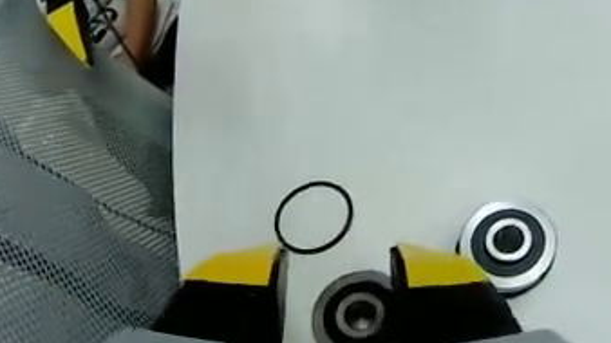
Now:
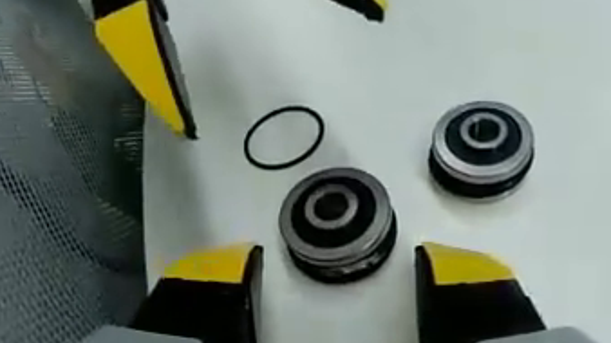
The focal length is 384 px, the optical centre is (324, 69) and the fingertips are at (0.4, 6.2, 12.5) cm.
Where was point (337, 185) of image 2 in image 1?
[365, 292]
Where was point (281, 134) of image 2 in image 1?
[310, 215]
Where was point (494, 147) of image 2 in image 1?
[518, 259]
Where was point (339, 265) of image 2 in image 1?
out of view
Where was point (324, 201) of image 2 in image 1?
[354, 309]
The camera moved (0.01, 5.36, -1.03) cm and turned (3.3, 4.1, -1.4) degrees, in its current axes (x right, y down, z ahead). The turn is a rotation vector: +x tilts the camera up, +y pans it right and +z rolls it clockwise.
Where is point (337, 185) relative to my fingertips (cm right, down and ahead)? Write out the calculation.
In image 1: (365, 292)
Lens distortion: too large to triangulate
Estimated depth ≈ 14.1 cm
Right of the camera = (x − centre x) × depth / focal length = (337 − 324) × 14.1 / 384 = 0.5 cm
Down from the camera = (y − centre y) × depth / focal length = (185 − 69) × 14.1 / 384 = 4.3 cm
From the fingertips = (right, down, depth) − fingertips = (0.5, 4.3, 14.1) − (0.4, 6.2, 12.5) = (0.1, -1.9, 1.6) cm
Would the fingertips close on that exact spot? no
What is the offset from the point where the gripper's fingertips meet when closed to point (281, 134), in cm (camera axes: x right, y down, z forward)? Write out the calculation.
In image 1: (310, 215)
Lens distortion: small
Without the rotation = (310, 215) rotated by (-3.3, -4.1, 1.4) degrees = (278, 241)
Shift in y = 241 − 134 = 107 px
Pixels from centre = 241 − 69 = 172 px
Depth = (focal length × move down − pixels from centre × move ahead) / shift = (384 × 5.36 − 172 × (-1.03)) / 107 = (2058.24 − (-177.16)) / 107 = 2235.4 / 107 = 20.9 cm
Right of the camera = (x − centre x) × depth / focal length = (281 − 324) × 20.9 / 384 = -2.3 cm
Down from the camera = (y − centre y) × depth / focal length = (134 − 69) × 20.9 / 384 = 3.5 cm
From the fingertips = (right, down, depth) − fingertips = (-2.3, 3.5, 20.9) − (0.4, 6.2, 12.5) = (-2.7, -2.7, 8.4) cm
Would the fingertips close on that exact spot? no
